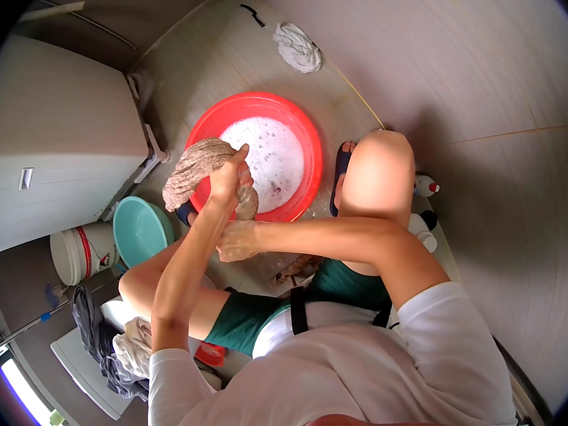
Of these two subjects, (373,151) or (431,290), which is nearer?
(431,290)

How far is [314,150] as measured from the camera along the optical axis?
62.3cm

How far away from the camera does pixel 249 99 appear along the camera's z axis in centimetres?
60.8

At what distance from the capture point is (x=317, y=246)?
0.307 metres

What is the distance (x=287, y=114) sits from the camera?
635 millimetres

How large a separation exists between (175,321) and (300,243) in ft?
0.770

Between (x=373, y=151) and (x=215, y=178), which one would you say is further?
(x=215, y=178)

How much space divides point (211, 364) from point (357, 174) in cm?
113.2

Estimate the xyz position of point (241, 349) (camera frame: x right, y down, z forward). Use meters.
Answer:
(-0.112, 0.350, 0.472)

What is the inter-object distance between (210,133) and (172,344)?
0.682 m

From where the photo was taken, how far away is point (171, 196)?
1.234 ft

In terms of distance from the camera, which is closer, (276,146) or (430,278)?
(430,278)

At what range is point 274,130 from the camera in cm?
72.5

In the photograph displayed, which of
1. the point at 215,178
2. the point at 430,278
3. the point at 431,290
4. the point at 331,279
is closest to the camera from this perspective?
the point at 431,290

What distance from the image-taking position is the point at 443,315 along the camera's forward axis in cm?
14.5

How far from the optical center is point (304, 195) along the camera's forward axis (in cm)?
65.4

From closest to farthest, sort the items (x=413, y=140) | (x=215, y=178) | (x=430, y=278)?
(x=430, y=278) < (x=215, y=178) < (x=413, y=140)

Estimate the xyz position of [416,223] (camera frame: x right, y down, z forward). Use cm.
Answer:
(37.6, 3.2, 54.1)

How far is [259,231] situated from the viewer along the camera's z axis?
0.375m

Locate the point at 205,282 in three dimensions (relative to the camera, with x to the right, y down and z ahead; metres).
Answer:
(-0.354, 0.310, 0.897)

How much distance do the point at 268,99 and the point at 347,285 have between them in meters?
0.560

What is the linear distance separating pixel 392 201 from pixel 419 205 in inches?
21.87

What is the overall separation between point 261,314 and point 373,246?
1.164 ft
